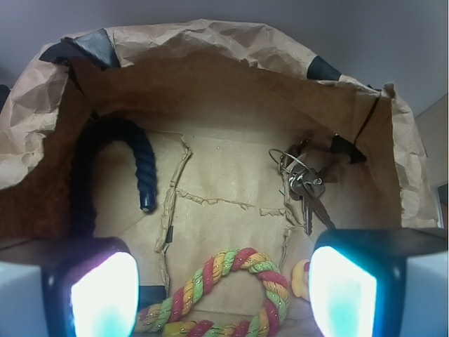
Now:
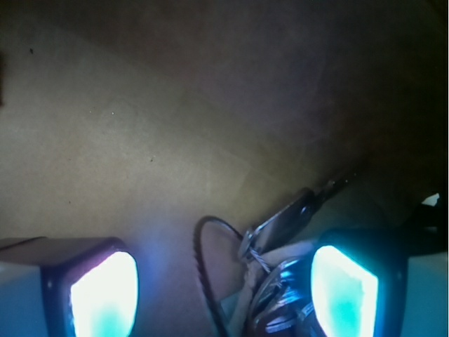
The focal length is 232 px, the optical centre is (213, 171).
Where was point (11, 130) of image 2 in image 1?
[200, 159]
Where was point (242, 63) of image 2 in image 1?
[256, 117]
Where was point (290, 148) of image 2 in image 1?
[281, 136]
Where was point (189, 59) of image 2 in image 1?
[240, 122]
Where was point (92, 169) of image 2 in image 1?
[226, 162]
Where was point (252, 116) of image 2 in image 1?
[265, 131]
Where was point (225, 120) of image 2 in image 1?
[257, 135]
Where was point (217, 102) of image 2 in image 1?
[253, 131]
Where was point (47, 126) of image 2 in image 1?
[209, 155]
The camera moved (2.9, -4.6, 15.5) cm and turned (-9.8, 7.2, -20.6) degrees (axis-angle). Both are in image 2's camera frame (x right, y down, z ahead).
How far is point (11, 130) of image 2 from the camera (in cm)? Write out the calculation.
In image 1: (200, 159)
Lens distortion: too large to triangulate
Estimated depth ≈ 6.1 cm
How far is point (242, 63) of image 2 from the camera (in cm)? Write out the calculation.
In image 1: (256, 117)
Lens distortion: small
Without the rotation = (256, 117) rotated by (9.8, -7.2, 20.6) degrees = (252, 90)
Parallax in y = 90 - 63 = 27 px
Pixels from centre = 90 - 171 = -81 px
Depth = (focal length * move down - pixels from centre * move ahead) / parallax = (232 * (-4.6) - (-81) * 15.5) / 27 = (-1067.2 - (-1255.5)) / 27 = 188.3 / 27 = 7.0 cm
